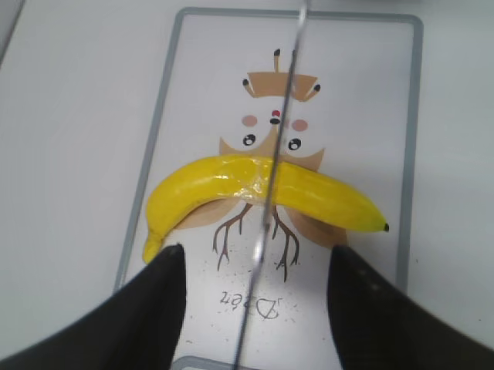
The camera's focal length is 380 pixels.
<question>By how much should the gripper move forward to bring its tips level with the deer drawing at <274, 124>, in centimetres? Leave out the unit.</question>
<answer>22.6</answer>
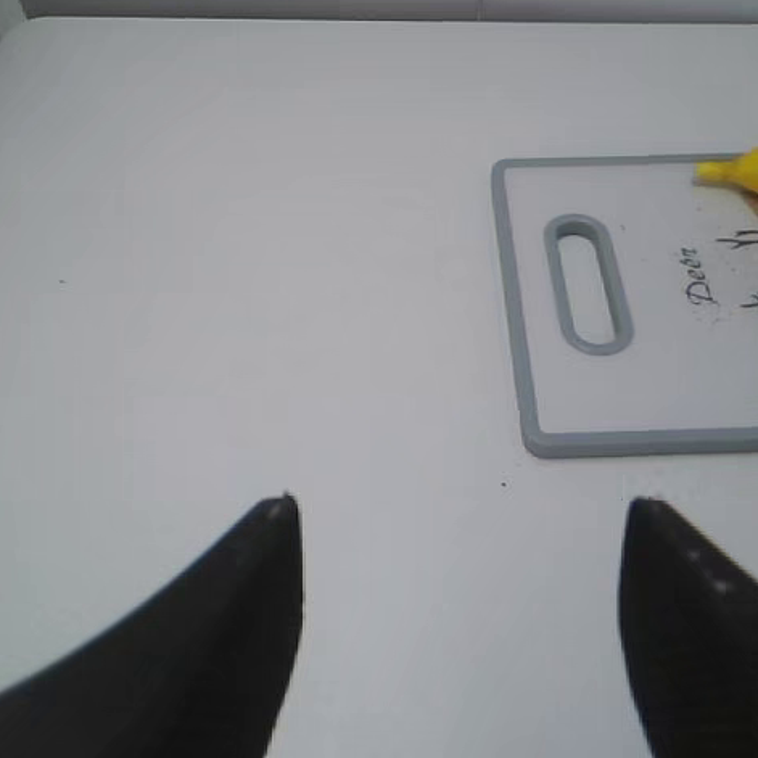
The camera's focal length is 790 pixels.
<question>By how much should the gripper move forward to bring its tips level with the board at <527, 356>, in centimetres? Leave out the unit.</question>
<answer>29.8</answer>
